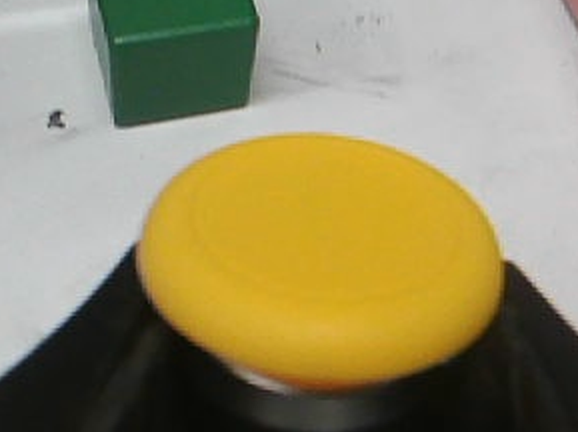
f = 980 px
Q: The round yellow cap at (321, 263) narrower than 5.4 cm?
A: yes
Q: which direction does the green cube at (175, 13) need to be dragged to reach the round yellow cap at (321, 263), right or left?
A: right
Q: If the robot picked up the round yellow cap at (321, 263), which way would it have to carry it in the image to reach the green cube at (175, 13), down or up?
A: up
Q: Relative to where the round yellow cap at (321, 263) is, is the green cube at (175, 13) farther from the lens or closer to it?
A: farther
